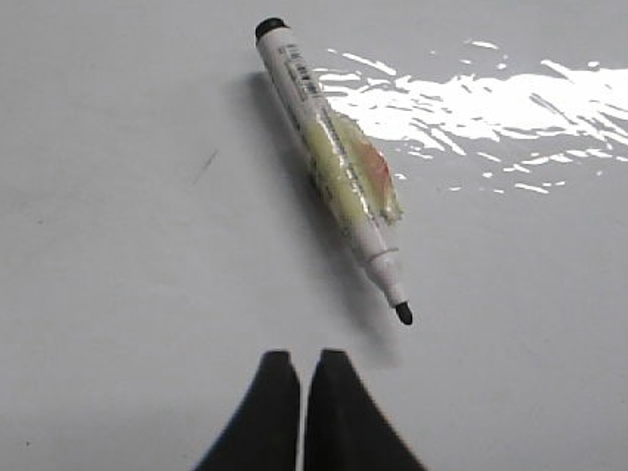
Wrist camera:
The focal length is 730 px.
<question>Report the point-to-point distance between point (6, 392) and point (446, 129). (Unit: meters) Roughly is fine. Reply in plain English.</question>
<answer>Estimated: 0.19 m.</answer>
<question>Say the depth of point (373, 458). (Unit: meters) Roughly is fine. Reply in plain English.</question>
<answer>It's roughly 0.08 m from the lens.</answer>
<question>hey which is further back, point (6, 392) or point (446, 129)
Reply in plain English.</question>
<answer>Point (446, 129) is deeper.</answer>
